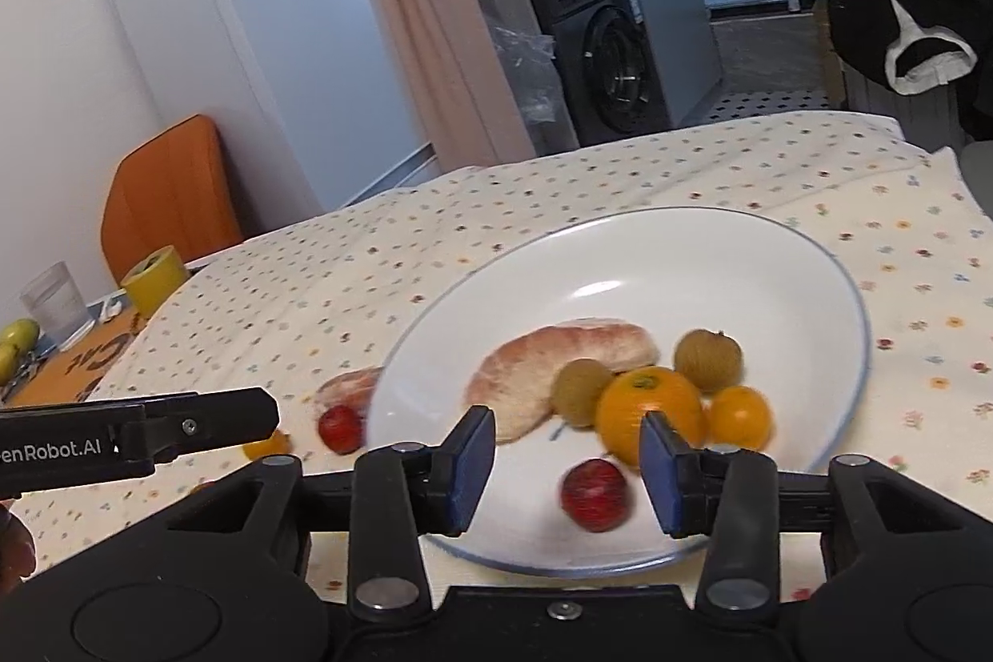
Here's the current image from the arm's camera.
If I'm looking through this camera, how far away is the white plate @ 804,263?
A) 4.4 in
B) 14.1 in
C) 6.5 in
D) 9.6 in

D

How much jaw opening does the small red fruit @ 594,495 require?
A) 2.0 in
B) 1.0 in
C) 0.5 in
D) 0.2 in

B

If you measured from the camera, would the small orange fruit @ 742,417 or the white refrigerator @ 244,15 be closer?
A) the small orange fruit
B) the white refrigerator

A

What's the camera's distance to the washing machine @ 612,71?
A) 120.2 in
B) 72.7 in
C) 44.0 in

B

